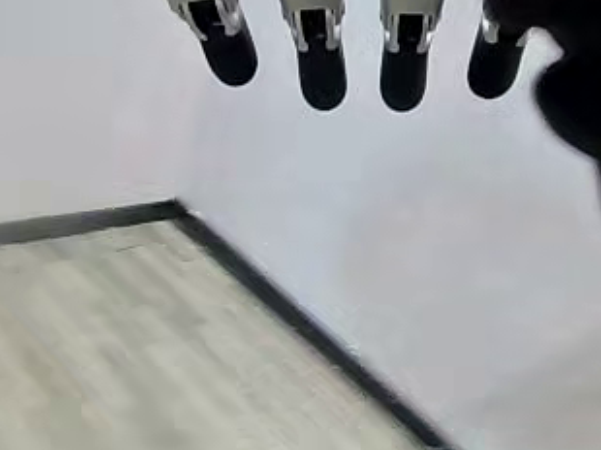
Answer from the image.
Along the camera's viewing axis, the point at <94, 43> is 1044 mm out.
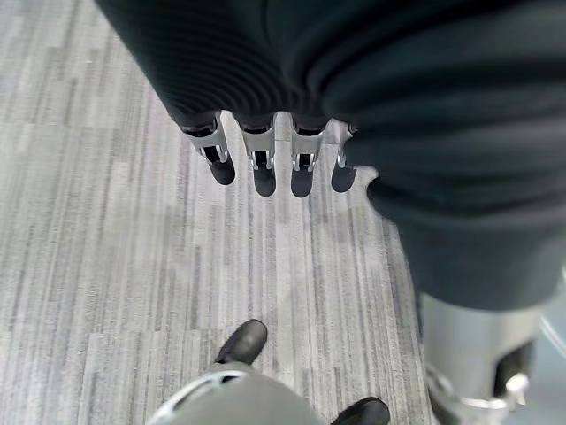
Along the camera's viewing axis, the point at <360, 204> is 645 mm out.
